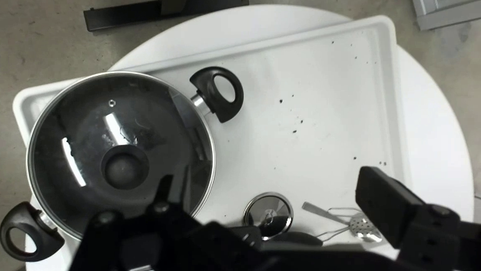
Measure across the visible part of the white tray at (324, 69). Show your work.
Physical size ≈ 36.5 cm
Edges: (259, 41), (298, 229)
Apparent size = √((298 − 259)² + (229 − 41)²) = 192 px
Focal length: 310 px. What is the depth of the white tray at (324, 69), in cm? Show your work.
Depth = focal length × physical size / apparent size = 310 × 36.5 / 192 = 58.9 cm
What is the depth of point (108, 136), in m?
0.472
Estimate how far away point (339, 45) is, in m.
0.568
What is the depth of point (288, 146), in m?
0.579
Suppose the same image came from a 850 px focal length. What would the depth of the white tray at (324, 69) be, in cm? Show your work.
Depth = focal length × physical size / apparent size = 850 × 36.5 / 192 = 161.6 cm
